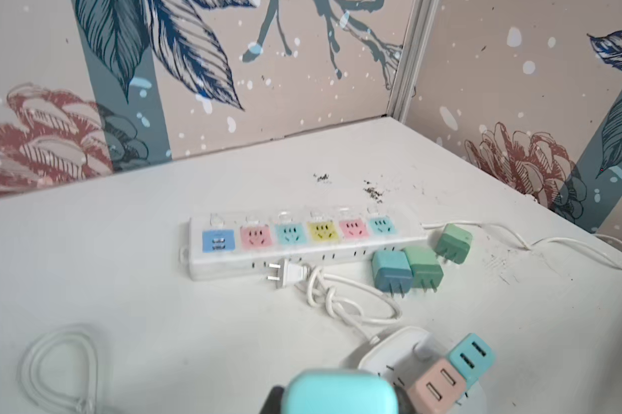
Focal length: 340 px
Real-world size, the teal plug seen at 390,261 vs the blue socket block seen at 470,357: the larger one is the teal plug.
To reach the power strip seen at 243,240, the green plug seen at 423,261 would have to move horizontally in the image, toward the left.
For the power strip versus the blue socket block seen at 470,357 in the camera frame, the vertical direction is up.
